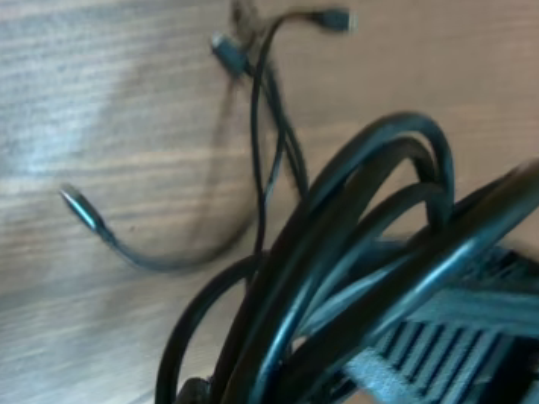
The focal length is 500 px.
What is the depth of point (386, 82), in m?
0.42
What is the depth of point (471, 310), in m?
0.13
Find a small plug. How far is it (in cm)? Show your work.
Location: (228, 53)
Edges: (212, 38), (244, 70)
Size in the image = sqrt((244 - 212)^2 + (70 - 38)^2) = 45 px
Real size: about 3.2 cm
Distance = focal length * real size / size in the image = 500 * 3.2 / 45 = 35.6 cm
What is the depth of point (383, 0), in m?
0.41
